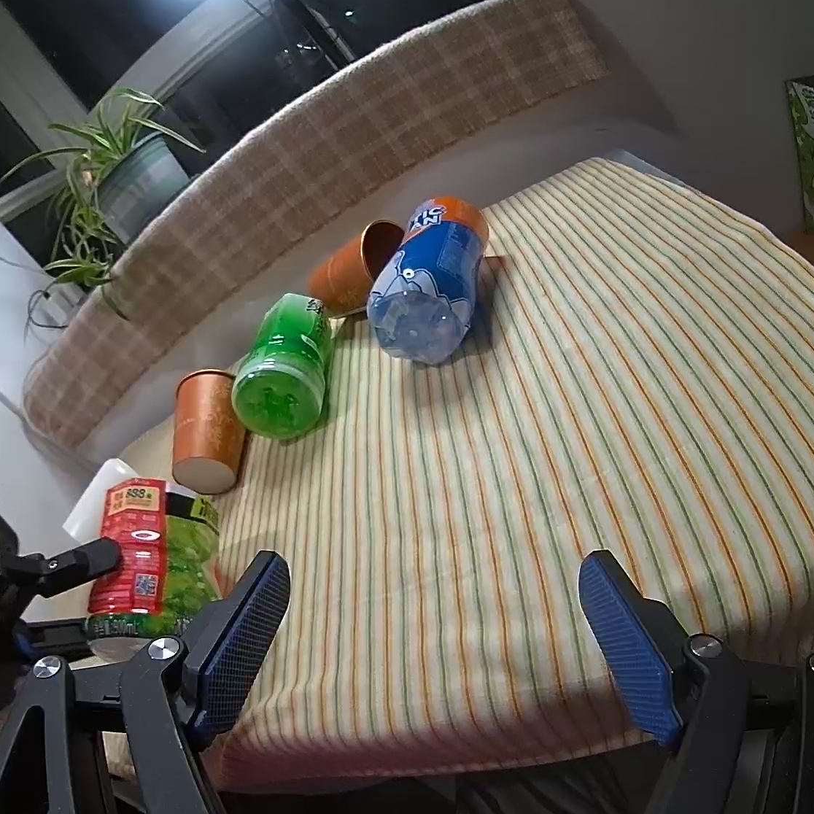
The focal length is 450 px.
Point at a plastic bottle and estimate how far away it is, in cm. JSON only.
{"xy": [432, 287], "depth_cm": 24.2}
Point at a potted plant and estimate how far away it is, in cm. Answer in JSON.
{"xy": [114, 163], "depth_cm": 40.3}
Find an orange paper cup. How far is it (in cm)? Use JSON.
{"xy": [208, 429], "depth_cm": 30.9}
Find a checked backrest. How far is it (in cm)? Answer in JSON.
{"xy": [370, 119], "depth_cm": 35.6}
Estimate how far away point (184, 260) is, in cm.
42.3
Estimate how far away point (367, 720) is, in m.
0.167
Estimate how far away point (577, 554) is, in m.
0.168
